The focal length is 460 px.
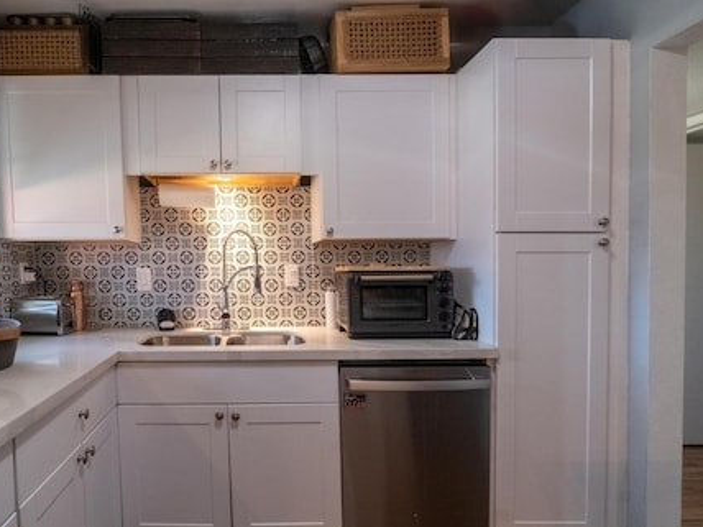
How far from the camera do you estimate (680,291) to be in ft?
5.38

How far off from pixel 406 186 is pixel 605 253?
89cm

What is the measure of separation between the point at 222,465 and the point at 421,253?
1351 millimetres

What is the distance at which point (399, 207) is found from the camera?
210cm

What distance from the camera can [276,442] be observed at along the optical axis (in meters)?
1.91

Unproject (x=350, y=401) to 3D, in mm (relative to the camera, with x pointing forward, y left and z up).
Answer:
(1857, -3, -551)

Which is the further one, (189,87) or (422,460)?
(189,87)

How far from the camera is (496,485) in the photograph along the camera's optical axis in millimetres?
1801

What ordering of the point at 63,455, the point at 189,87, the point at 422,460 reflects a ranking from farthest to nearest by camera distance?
the point at 189,87
the point at 422,460
the point at 63,455

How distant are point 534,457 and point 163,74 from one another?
229 cm

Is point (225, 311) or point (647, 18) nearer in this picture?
point (647, 18)

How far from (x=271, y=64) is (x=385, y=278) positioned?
1.11 m

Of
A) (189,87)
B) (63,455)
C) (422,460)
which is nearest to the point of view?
(63,455)

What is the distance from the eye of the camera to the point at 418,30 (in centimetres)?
205

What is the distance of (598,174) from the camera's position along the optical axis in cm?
173

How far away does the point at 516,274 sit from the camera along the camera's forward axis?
1762 millimetres

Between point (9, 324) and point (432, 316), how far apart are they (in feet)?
5.14

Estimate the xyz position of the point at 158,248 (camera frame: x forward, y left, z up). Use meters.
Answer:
(2.53, 1.00, 0.08)

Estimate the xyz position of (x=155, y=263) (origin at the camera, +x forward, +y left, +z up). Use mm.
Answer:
(2535, 1014, 1)

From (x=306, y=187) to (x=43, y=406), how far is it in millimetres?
1515

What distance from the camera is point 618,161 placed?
1724mm

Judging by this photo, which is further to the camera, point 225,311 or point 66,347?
point 225,311

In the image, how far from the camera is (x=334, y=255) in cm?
249
